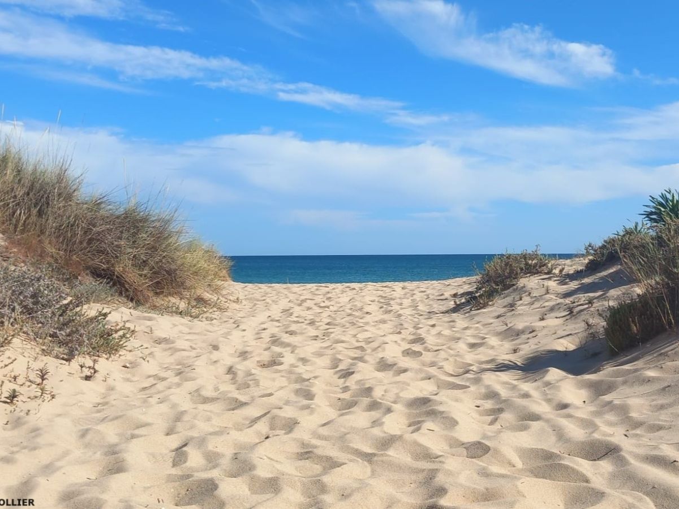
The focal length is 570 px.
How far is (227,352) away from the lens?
616 cm

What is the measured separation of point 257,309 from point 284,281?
2049 cm

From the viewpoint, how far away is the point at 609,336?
4.88 m

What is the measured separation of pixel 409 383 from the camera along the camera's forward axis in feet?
15.6

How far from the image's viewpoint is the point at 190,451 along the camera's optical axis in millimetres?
3292

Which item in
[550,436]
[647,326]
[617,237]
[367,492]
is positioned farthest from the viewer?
[617,237]

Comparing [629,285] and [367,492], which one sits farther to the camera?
[629,285]

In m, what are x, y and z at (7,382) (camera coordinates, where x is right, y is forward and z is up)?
(-2.39, 4.09, -0.92)

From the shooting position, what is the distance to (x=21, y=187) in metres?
7.48

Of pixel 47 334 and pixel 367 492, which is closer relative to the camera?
pixel 367 492

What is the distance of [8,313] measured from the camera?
4.62 meters

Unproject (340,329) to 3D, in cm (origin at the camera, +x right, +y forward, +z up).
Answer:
(1, 757, -99)

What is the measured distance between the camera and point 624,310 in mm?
4955

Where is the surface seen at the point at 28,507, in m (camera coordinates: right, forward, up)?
(-1.41, 2.58, -1.15)

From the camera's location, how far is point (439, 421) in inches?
146

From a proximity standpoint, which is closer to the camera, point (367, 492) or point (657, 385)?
point (367, 492)

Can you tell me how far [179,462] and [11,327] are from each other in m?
2.39

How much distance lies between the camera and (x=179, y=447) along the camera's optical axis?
341cm

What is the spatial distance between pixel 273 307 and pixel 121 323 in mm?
4023

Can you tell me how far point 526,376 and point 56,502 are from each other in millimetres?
3561

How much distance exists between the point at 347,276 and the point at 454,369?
3172 cm

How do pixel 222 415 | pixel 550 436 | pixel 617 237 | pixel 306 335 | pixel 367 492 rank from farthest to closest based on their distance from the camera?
pixel 617 237 → pixel 306 335 → pixel 222 415 → pixel 550 436 → pixel 367 492

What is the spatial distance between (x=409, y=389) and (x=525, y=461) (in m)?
1.60
